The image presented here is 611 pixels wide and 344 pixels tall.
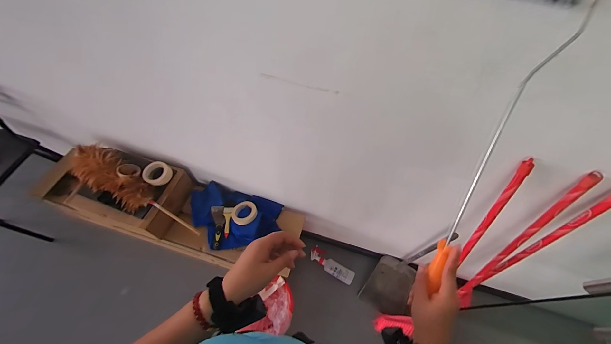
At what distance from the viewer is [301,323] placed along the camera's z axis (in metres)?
1.411

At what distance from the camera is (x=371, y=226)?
44.42 inches

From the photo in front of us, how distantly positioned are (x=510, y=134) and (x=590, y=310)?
2.148 ft

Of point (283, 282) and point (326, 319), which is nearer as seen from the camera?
point (283, 282)

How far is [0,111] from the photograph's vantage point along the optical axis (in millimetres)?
1206

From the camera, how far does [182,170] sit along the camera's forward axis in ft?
4.204

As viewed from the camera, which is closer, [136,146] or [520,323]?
[136,146]

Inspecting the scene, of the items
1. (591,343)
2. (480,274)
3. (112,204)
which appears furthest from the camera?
(591,343)

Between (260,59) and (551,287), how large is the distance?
1480mm

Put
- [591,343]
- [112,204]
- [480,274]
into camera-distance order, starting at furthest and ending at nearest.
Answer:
[591,343]
[112,204]
[480,274]

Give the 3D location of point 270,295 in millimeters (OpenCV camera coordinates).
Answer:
(-165, 576, 1204)

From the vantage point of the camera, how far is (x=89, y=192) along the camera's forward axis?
1.226 meters

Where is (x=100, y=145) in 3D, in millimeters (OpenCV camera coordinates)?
(-1039, -134, 1302)

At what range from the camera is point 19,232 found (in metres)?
1.736

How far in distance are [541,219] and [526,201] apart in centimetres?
7.0

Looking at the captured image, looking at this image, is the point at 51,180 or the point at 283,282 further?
the point at 51,180

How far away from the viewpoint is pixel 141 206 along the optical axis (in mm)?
1170

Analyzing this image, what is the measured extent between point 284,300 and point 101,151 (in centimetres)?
114.8

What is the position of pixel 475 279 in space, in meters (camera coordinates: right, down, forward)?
(0.694, 0.438, 1.049)

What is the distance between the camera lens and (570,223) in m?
0.690

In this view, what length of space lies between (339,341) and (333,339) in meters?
0.030

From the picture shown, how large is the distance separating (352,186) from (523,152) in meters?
0.538

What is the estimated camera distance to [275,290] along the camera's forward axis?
3.975 feet
